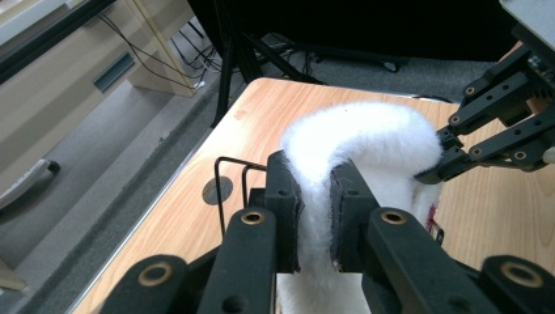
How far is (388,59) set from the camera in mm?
1311

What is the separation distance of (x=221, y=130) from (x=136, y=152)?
1130 mm

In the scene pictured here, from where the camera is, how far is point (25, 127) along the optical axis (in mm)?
1031

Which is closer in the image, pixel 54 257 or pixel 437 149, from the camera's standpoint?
pixel 437 149

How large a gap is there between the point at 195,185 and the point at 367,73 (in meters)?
1.20

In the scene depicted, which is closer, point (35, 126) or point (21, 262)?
point (35, 126)

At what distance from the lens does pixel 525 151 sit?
0.17 metres

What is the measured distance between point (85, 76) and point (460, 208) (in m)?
1.35

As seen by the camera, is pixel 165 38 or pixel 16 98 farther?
pixel 165 38

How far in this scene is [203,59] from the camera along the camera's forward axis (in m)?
1.80

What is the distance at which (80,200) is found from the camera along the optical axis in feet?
4.40

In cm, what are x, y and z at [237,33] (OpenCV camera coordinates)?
(-17.9, -56.7, 130.0)

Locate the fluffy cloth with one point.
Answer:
(365, 131)

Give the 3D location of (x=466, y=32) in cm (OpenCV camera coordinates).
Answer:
(72.3, -47.4, 106.8)

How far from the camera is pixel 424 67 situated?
1309 mm

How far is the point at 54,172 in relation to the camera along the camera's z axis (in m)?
1.51

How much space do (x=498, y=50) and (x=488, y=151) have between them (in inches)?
47.35

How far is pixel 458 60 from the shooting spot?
46.05 inches
